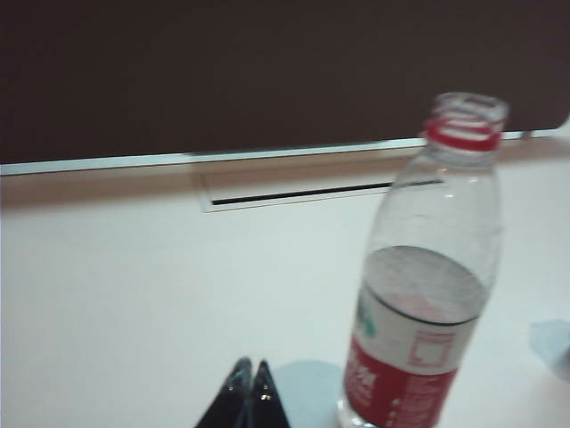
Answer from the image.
depth from camera for the bottle @ (427,293)
No need to be exact. 8 inches
Depth to the point at (527,399), please. No need to be exact. 12 inches
Given the point at (521,409) and the point at (304,13), return the one farther from the camera. The point at (304,13)
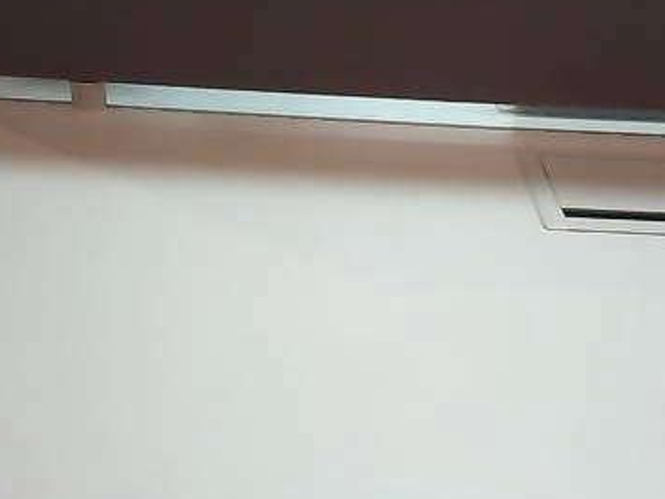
depth from camera for the point at (573,180)
No need to be exact. 22 inches
Depth to the white table @ (214,397), please. No need to be exact. 14 inches
Given the point at (318,242) and the point at (662,411), return the one farther from the camera. The point at (318,242)
